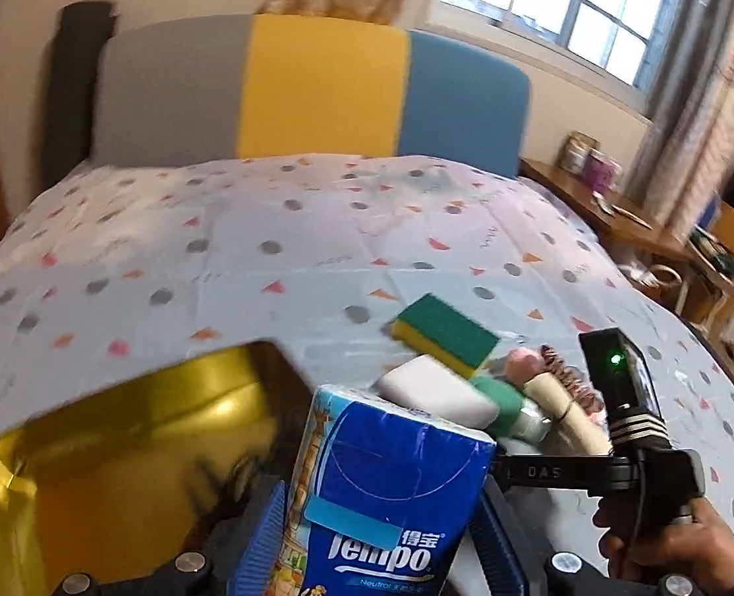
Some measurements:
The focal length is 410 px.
Measured in 3D, the distance from the blue Tempo tissue pack at (x=385, y=508) to the gold tray at (x=121, y=481) is 10 inches.
The camera's distance to the gold tray at (x=121, y=481) comes out to 10 inches.
The counter at (x=187, y=270) appears at a camera distance of 18 inches.
